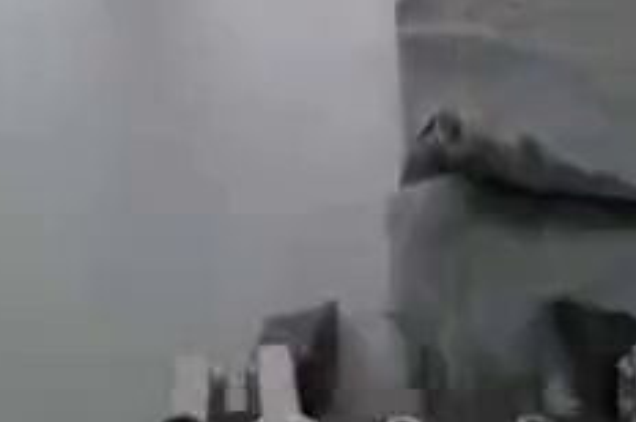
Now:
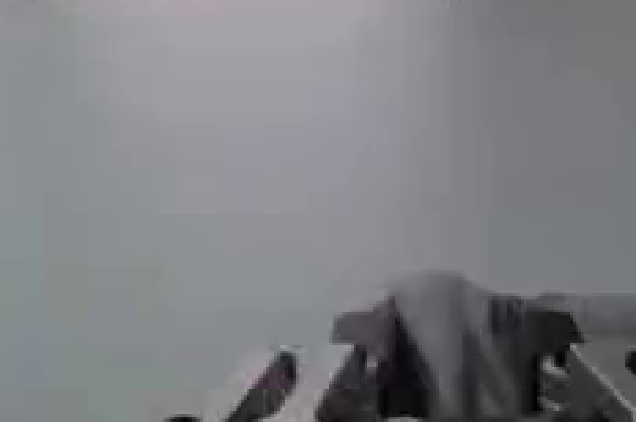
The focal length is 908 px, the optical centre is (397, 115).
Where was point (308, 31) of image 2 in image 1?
out of view
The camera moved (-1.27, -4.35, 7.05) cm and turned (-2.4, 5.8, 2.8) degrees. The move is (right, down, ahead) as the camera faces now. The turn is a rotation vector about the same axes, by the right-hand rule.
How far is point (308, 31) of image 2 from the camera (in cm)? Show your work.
Same point in image 1: out of view, so can't triangulate
Estimated depth ≈ 36.2 cm
